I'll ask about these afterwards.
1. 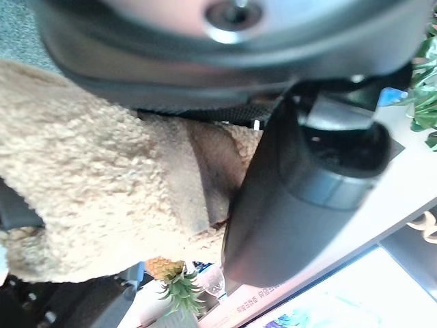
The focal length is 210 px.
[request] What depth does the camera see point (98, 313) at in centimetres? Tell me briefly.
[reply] Point (98, 313) sits about 11.3 cm away.
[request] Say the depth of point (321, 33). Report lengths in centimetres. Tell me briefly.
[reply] Its depth is about 4.1 cm.
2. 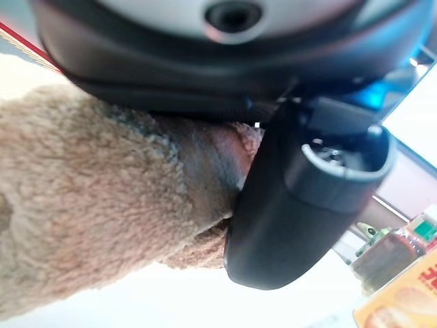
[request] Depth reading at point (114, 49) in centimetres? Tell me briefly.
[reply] Point (114, 49) sits about 4.7 cm away.
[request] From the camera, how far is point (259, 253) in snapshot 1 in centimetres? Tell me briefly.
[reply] The camera is 7.3 cm from point (259, 253) in snapshot 1.
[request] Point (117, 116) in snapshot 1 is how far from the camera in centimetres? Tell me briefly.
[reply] I'd say 7.0 cm.
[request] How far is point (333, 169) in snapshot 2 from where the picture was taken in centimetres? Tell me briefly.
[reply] 4.7 cm, roughly.
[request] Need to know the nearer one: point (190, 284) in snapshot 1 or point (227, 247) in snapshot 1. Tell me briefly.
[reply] Point (227, 247) in snapshot 1, by the look of it.
